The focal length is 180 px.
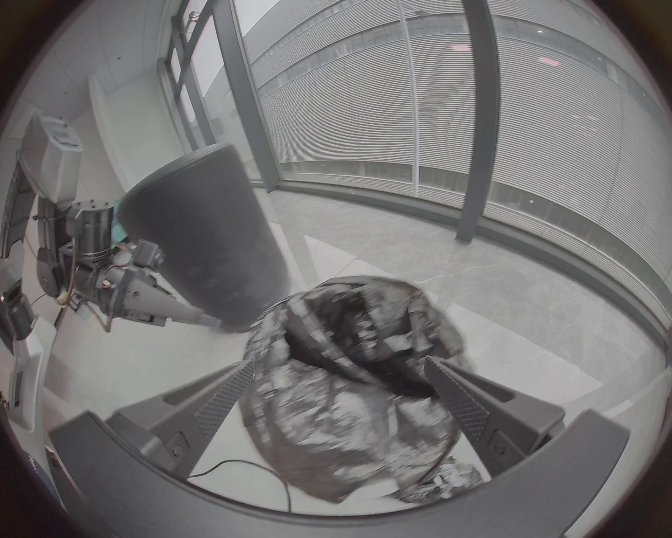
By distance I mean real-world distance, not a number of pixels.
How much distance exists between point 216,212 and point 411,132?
0.76m

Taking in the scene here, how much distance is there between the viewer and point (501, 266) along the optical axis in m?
0.46

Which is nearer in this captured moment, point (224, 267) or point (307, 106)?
point (224, 267)

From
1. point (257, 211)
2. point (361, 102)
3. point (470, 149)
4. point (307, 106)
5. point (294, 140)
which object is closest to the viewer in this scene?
point (257, 211)

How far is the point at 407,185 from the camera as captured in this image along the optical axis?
775 mm

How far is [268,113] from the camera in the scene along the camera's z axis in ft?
3.29

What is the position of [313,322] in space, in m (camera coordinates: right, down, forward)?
(-0.026, 0.063, 0.213)

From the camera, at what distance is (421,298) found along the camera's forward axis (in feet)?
0.65

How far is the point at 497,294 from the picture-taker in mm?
398

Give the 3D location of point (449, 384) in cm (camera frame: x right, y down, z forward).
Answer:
(5.1, 5.1, 6.4)

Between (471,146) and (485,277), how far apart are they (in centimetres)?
46.8

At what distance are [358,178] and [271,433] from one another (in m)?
1.06

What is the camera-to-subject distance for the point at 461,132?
0.47 metres

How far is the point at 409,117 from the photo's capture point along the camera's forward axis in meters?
0.56

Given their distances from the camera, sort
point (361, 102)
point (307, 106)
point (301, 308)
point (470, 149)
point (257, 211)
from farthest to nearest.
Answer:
point (307, 106), point (361, 102), point (470, 149), point (257, 211), point (301, 308)

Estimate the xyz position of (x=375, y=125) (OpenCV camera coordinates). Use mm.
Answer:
(178, -646, 676)

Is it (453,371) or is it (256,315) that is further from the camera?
(256,315)

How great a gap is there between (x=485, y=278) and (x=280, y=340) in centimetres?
57.1

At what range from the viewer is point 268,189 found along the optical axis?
141.0cm

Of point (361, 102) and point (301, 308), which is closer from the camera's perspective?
point (301, 308)

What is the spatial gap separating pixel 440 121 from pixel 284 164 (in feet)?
3.75

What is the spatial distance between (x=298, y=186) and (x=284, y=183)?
23.8 centimetres

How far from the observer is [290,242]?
0.79 meters
